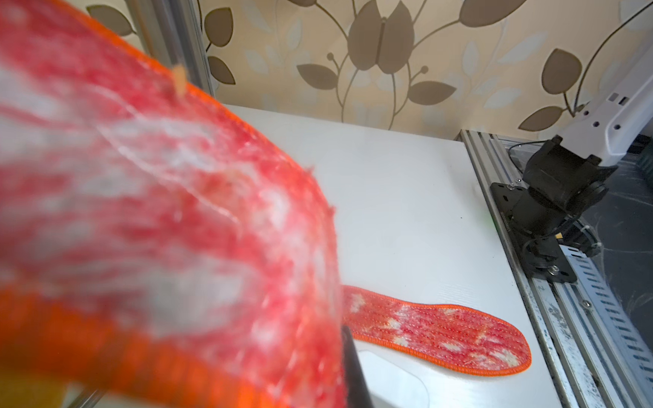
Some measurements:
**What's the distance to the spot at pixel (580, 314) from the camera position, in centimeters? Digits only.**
34.0

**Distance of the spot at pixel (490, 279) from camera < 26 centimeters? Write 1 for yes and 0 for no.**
0

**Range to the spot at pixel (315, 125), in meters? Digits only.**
0.629

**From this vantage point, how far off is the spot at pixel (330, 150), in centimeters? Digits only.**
56.3

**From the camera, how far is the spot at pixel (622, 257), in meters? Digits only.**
0.410

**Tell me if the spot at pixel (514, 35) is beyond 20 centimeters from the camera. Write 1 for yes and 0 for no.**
1

